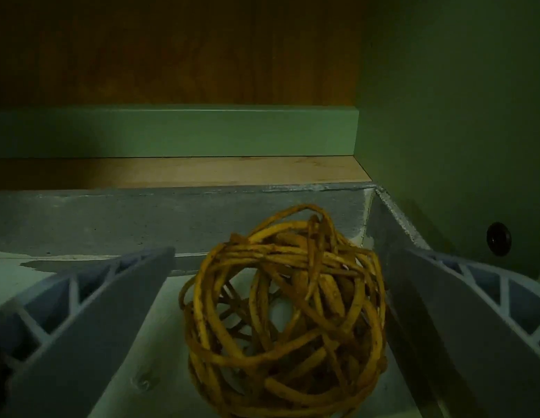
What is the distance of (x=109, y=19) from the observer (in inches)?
11.21

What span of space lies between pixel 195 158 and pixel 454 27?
261 millimetres

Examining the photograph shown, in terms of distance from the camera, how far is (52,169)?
0.32 meters

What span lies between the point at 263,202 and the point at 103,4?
0.814 ft

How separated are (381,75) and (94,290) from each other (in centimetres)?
27.4

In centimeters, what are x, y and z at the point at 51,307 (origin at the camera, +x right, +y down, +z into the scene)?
(-4.9, 2.3, 7.4)

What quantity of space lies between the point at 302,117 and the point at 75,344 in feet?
0.99

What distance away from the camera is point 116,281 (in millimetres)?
84

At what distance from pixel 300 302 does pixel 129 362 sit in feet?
0.33

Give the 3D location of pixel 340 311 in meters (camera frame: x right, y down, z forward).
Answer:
(0.022, 0.033, 0.109)

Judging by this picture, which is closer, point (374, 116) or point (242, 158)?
point (374, 116)

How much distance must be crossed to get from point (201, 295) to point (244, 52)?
10.56 inches

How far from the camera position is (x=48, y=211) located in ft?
0.62

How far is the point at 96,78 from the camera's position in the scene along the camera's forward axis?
313 millimetres

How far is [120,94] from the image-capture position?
32.3 centimetres

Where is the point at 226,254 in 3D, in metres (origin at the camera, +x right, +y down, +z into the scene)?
(-0.016, 0.017, 0.123)

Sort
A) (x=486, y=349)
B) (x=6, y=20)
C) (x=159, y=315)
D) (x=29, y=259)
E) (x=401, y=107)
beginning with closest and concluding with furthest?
(x=486, y=349), (x=159, y=315), (x=29, y=259), (x=401, y=107), (x=6, y=20)

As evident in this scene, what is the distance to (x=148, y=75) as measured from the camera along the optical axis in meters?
0.32

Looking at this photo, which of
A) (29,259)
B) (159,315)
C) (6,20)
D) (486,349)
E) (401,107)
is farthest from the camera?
(6,20)

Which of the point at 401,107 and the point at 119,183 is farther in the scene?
the point at 119,183

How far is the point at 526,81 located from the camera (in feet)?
0.42

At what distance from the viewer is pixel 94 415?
0.13 m

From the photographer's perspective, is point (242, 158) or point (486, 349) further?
point (242, 158)
